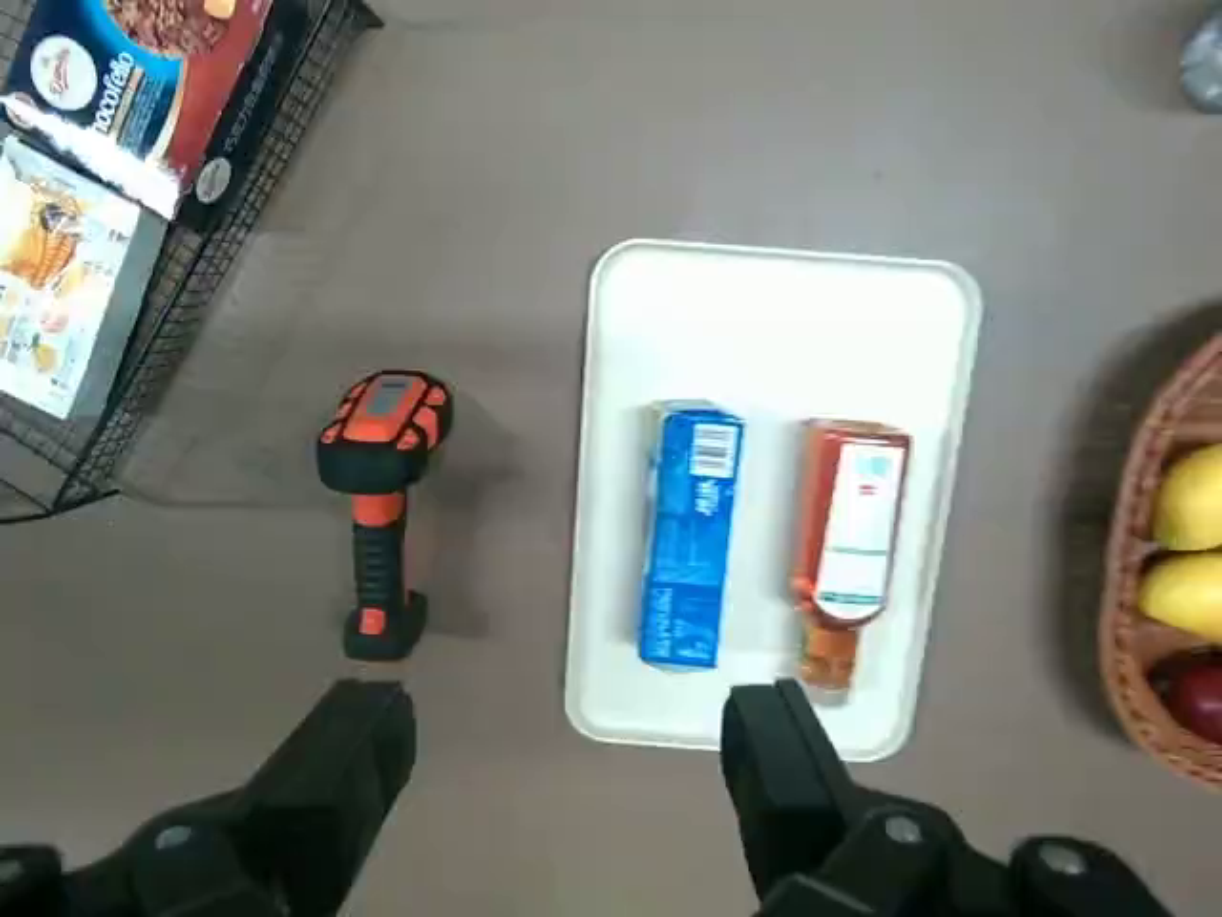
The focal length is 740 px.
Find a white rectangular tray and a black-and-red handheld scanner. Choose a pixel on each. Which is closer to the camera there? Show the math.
White rectangular tray: pixel (787, 339), depth ≈ 51.2 cm
Black-and-red handheld scanner: pixel (384, 434), depth ≈ 45.6 cm
Compare the depths: 45.6 < 51.2
Closer to the camera: black-and-red handheld scanner
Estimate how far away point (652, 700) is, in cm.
57.4
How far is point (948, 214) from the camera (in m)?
0.491
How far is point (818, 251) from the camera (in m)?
0.499
